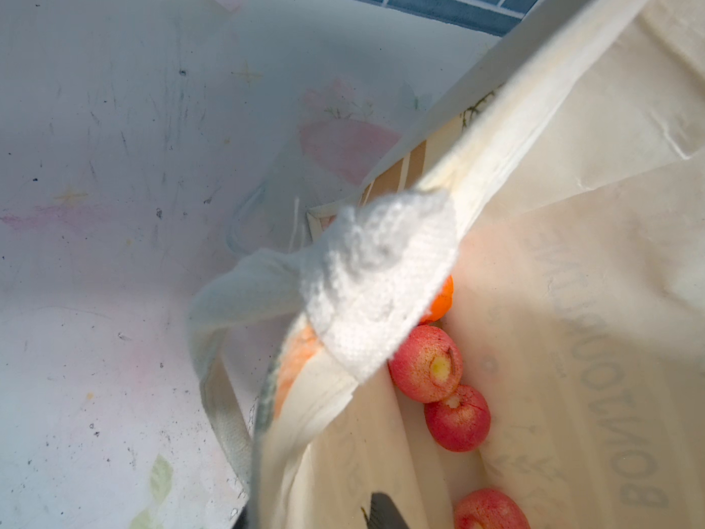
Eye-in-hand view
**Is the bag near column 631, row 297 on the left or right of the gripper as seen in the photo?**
right

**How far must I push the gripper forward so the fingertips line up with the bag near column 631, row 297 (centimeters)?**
about 12.9 centimetres

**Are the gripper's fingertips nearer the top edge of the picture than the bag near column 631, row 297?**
no

